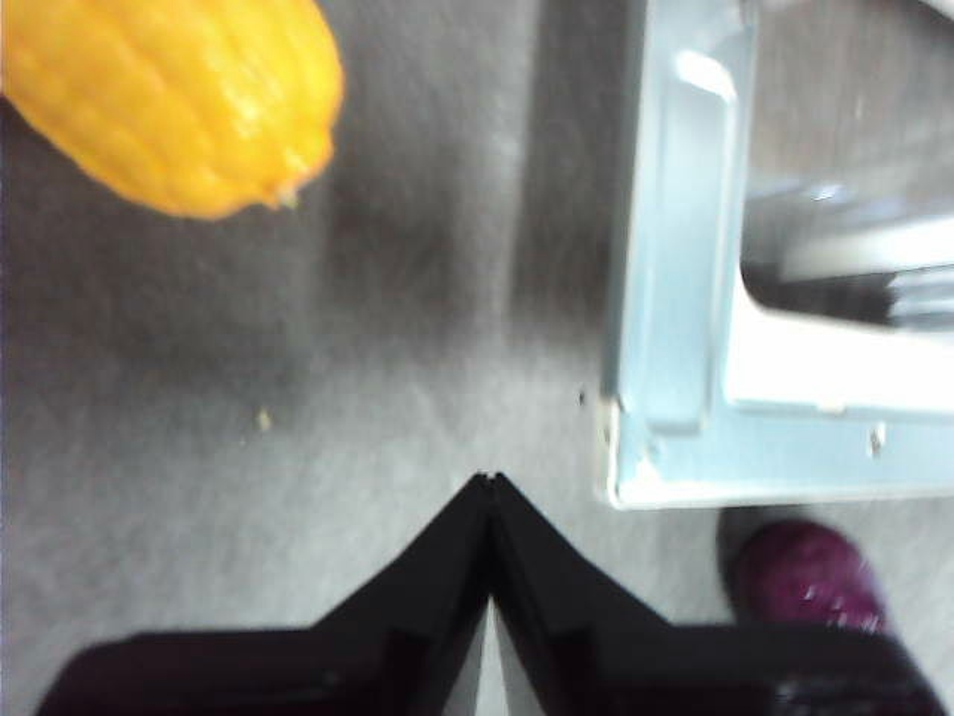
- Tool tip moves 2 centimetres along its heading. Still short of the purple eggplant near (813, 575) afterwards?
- Yes.
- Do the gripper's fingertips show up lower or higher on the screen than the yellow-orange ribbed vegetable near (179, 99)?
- Lower.
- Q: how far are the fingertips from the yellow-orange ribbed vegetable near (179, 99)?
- Approx. 8.6 centimetres.
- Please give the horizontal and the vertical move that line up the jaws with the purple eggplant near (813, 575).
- 9.2 centimetres to the right, 5.5 centimetres down.
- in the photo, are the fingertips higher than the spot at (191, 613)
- Yes.
